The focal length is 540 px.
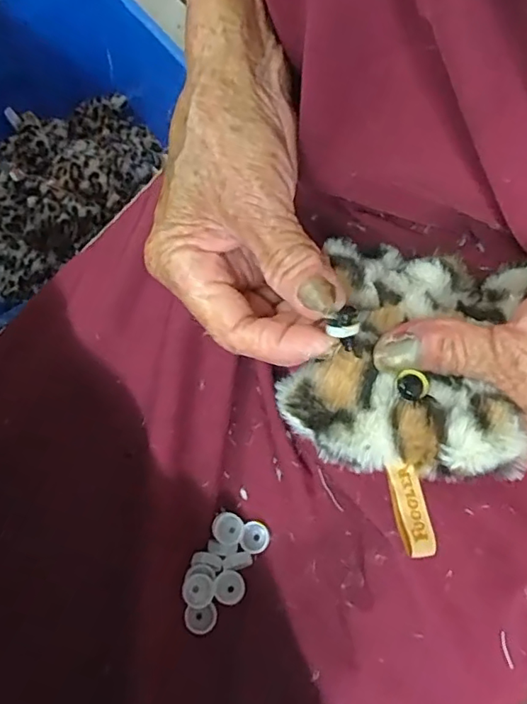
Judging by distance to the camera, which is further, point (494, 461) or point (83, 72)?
point (83, 72)

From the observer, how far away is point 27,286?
0.954 metres

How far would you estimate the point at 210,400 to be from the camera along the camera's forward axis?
1.005ft

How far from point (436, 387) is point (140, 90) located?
113.4cm

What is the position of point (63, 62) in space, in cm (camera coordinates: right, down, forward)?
(-39.6, -57.2, 106.4)

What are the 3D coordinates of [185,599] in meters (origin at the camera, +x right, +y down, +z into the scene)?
(-0.041, 0.131, 0.290)

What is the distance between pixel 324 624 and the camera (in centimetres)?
26.7

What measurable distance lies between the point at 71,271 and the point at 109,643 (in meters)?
0.213

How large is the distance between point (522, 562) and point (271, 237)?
0.597ft

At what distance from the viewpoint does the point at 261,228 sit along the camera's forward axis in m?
0.206

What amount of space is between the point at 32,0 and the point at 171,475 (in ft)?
3.546

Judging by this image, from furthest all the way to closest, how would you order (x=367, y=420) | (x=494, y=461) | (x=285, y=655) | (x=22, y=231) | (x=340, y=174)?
(x=22, y=231) → (x=285, y=655) → (x=340, y=174) → (x=367, y=420) → (x=494, y=461)

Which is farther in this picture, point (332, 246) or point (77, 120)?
point (77, 120)

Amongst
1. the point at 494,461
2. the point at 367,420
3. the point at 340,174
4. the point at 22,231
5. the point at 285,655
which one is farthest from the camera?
the point at 22,231

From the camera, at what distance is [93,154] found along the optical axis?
40.50 inches

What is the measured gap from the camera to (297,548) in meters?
0.299

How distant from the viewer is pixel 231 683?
0.904ft

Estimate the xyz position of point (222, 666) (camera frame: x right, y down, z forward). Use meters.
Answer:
(-0.021, 0.160, 0.280)

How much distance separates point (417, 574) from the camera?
0.814ft

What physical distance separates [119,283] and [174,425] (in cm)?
9.4

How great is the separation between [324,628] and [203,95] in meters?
0.244

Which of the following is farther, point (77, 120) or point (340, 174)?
point (77, 120)

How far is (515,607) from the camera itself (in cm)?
23.9
